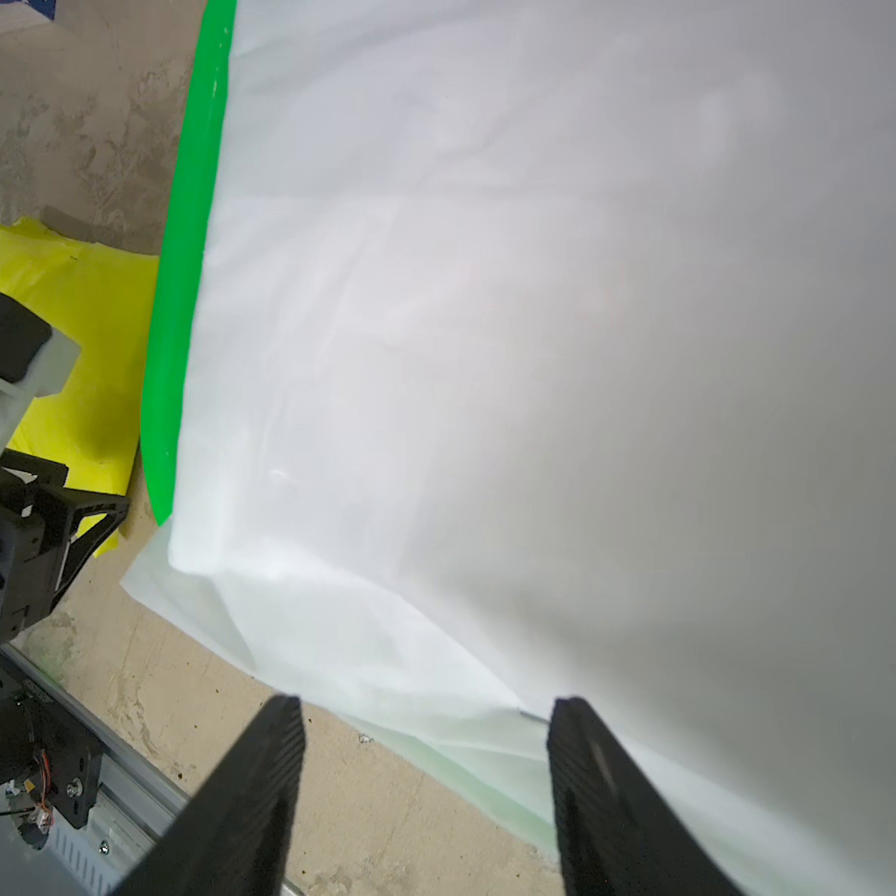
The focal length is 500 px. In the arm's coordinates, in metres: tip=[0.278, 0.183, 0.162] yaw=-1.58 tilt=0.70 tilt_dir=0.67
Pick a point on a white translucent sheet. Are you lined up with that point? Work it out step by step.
White translucent sheet: at (570, 350)
Where the gripper would land if lowered vertically: (493, 672)
Offset right in the picture: about 0.021 m
Offset up in the picture: about 0.071 m
Picture right, in the arm's axes = (cos(yaw), sin(yaw)) = (cos(-1.58), sin(-1.58)) = (-0.009, -1.000)
Picture up, in the arm's axes = (-sin(yaw), cos(yaw)) = (1.000, -0.009)
Move = offset right * picture right + offset up * picture up = 0.021 * (-0.009, -1.000) + 0.071 * (1.000, -0.009) = (0.071, -0.022) m
New position = tip + move = (0.278, 0.183) + (0.071, -0.022) = (0.349, 0.161) m
Distance to move = sqrt(0.071^2 + (-0.022)^2) = 0.074 m
Lined up (within 0.02 m)? 0.074 >= 0.02, so no
